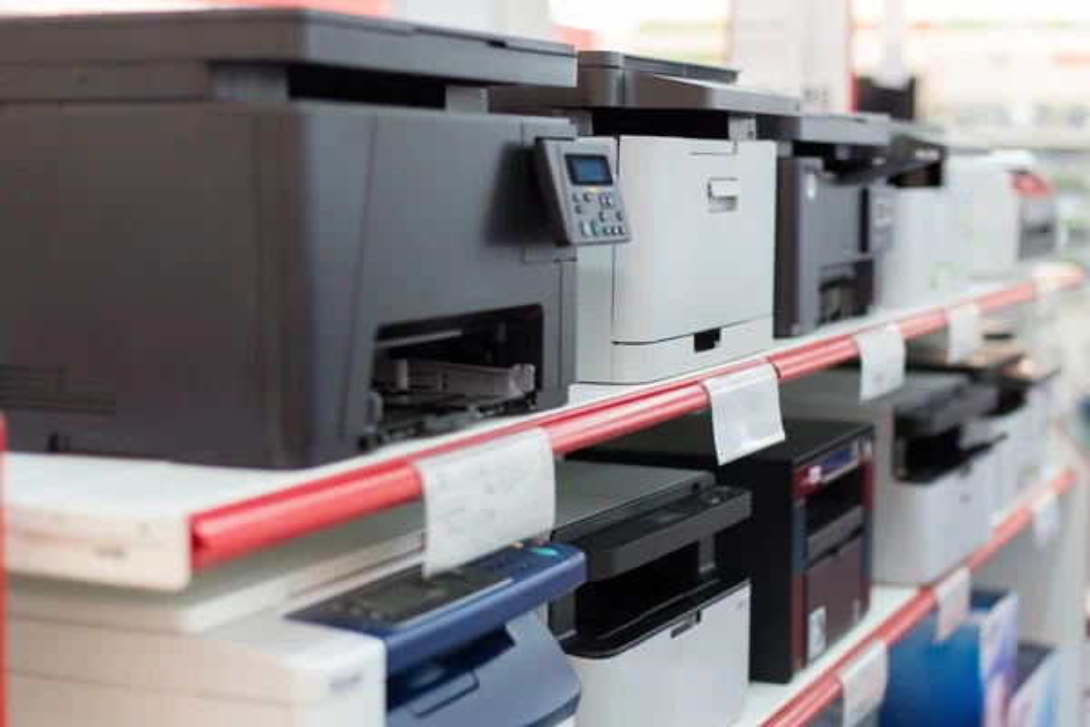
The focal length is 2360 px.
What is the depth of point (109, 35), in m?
1.824
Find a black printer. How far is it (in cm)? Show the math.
Position in the image: (785, 529)
Opposite edges: (705, 413), (847, 631)
Span in the image = √((847 - 705)² + (631 - 413)²) = 260 px
True span ≈ 31.3 cm
Distance = focal length × true span / span in the image = 2360 × 31.3 / 260 = 284.1 cm
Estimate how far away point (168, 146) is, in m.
1.787
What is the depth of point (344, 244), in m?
1.807
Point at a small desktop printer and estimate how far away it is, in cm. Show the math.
Position in the image: (671, 215)
Opposite edges: (660, 62), (685, 371)
Span in the image = √((685 - 660)² + (371 - 62)²) = 310 px
True span ≈ 32.0 cm
Distance = focal length × true span / span in the image = 2360 × 32.0 / 310 = 243.6 cm
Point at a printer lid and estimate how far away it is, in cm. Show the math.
Position in the image: (233, 580)
Opposite edges: (11, 617), (422, 540)
Span in the image = √((422 - 11)² + (617 - 540)²) = 418 px
True span ≈ 32.0 cm
Distance = focal length × true span / span in the image = 2360 × 32.0 / 418 = 180.7 cm
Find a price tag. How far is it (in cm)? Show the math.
Position in the image: (485, 498)
Opposite edges: (424, 547), (551, 449)
Span in the image = √((551 - 424)² + (547 - 449)²) = 160 px
True span ≈ 12.9 cm
Distance = focal length × true span / span in the image = 2360 × 12.9 / 160 = 190.3 cm
